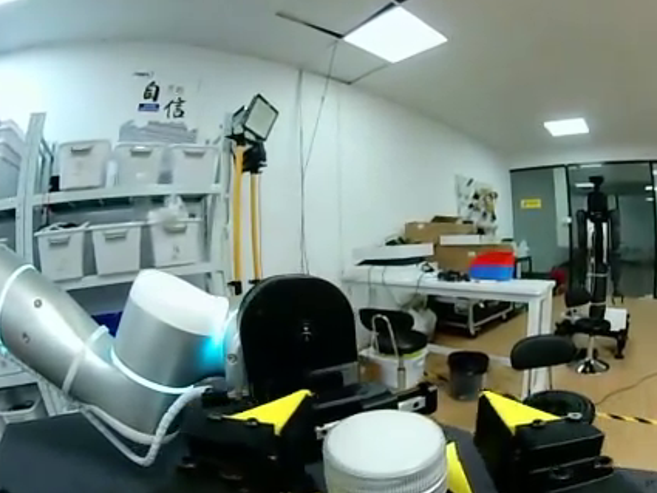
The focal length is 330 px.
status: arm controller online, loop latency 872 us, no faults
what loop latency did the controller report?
872 us

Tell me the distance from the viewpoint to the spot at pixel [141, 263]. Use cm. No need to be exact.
Depth: 146 cm.

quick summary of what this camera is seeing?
A workshop or lab room with a silver robot arm on the left, a gripper around a white-topped round object up front, and shelves, a cluttered table and stools behind.

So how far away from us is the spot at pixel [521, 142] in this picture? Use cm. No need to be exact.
Somewhere near 398 cm.

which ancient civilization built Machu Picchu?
the Inca

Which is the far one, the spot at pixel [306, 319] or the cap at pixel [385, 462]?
Probably the spot at pixel [306, 319].

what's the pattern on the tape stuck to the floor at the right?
yellow and black stripes

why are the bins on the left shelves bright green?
They aren't green, the bins on those shelves are a pale grey-white.

